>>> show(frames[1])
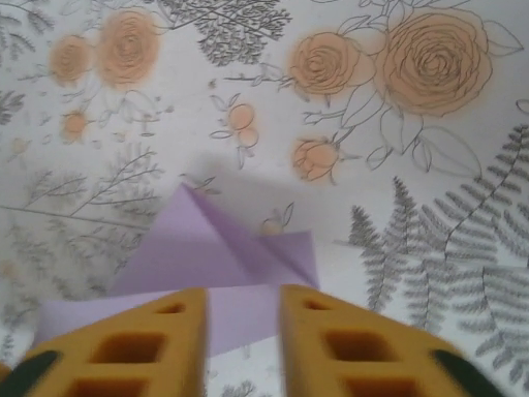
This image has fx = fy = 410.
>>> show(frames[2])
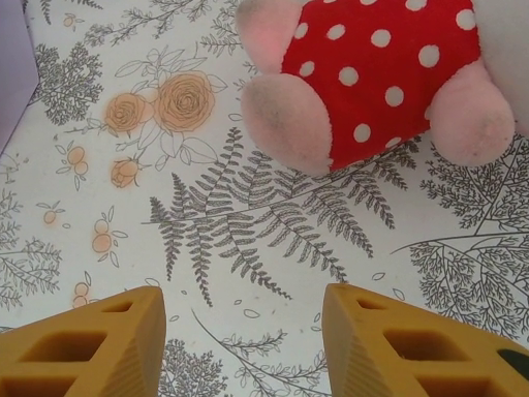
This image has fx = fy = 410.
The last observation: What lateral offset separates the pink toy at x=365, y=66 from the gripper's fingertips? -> right 1.9 inches
